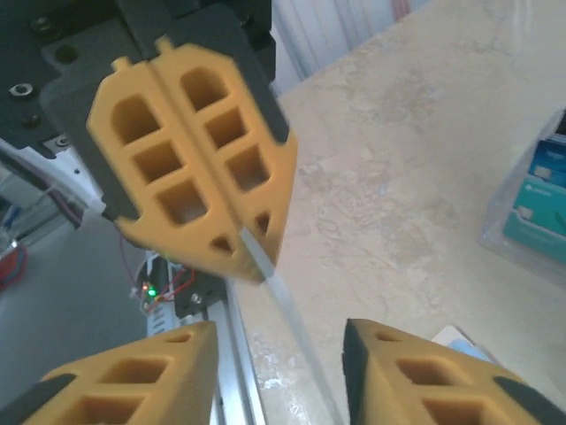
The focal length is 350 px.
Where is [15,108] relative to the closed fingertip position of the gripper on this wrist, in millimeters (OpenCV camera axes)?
(-80, -64, 9)

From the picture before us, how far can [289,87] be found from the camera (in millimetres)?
721

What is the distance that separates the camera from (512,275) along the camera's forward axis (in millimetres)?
296

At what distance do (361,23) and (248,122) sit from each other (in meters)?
0.700

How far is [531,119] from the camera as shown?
38.0cm

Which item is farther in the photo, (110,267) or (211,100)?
(110,267)

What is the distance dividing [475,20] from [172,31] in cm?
60.4

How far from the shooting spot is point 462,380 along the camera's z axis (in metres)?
0.063

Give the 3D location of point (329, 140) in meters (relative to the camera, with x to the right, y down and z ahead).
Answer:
(0.072, -0.103, 0.515)

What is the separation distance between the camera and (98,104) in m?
0.083

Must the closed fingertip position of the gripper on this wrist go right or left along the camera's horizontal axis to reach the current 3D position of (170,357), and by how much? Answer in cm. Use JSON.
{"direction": "left", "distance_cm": 2.3}

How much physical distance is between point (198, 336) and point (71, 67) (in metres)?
0.072

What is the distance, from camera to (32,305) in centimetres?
61.1

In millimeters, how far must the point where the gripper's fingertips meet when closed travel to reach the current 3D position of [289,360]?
270

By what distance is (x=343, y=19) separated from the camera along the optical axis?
2.182 ft

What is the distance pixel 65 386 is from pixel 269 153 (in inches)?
2.58

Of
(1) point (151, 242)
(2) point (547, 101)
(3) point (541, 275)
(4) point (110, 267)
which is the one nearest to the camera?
(1) point (151, 242)

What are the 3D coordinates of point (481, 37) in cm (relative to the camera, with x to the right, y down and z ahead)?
(29.1, -25.0, 50.0)

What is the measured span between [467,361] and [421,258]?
29.2 cm

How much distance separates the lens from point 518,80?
42.2 cm

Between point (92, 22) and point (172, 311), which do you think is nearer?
point (92, 22)

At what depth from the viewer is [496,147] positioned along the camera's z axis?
14.92 inches

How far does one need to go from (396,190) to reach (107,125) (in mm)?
367

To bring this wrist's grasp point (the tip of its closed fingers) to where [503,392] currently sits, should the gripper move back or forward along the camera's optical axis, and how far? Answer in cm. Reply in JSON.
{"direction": "back", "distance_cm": 3.5}

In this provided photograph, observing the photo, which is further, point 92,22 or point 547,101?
point 547,101

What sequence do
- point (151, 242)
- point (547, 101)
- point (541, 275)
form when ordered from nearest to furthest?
point (151, 242), point (541, 275), point (547, 101)

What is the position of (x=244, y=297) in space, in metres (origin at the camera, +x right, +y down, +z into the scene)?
(-0.043, 0.102, 0.411)
